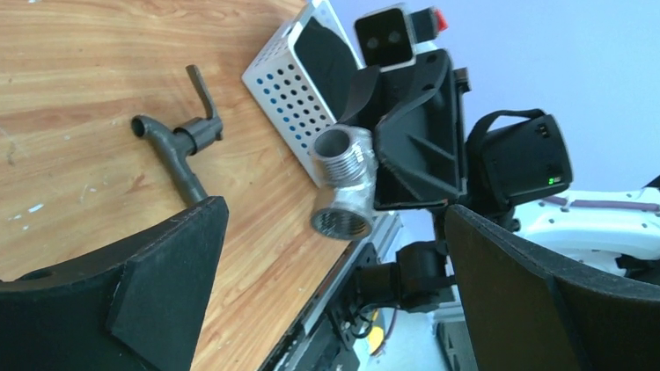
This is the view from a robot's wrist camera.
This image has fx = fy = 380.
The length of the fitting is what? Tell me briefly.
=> Roughly 1.8 inches at its longest.
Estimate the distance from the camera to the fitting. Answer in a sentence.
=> I'd estimate 5.7 inches.
